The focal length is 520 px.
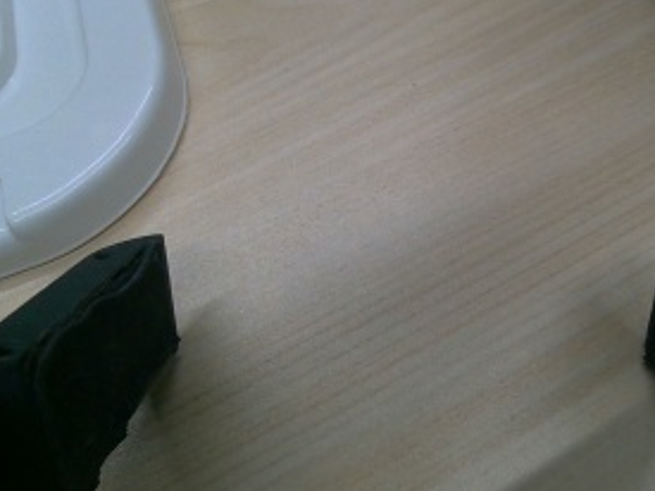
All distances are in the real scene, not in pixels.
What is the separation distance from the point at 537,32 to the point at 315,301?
0.093 metres

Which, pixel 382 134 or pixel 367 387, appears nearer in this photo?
pixel 367 387

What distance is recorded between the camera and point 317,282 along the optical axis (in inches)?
4.22

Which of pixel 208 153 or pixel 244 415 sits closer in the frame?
pixel 244 415

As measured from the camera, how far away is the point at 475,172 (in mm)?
115

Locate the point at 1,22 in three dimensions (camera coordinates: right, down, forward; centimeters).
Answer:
(-8.0, -5.5, 13.1)

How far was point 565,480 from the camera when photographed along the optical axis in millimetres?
89

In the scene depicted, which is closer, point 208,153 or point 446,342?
point 446,342

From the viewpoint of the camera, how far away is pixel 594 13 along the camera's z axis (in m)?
0.133

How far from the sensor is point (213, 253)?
0.112 meters

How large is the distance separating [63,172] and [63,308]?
0.049 meters

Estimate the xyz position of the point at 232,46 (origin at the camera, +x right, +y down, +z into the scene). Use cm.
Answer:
(-2.5, -5.2, 13.6)

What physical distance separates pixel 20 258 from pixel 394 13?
107mm

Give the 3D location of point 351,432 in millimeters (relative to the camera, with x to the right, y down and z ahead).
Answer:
(5, 34, 95)

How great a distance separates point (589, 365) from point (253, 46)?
10.9 centimetres

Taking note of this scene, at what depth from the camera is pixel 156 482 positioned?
9.4cm

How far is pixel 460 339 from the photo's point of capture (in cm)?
10.0

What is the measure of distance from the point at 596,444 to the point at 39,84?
0.462ft

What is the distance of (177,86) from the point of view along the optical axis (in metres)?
0.124

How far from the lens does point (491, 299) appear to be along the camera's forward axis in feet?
0.338

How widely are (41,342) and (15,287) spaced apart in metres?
0.059
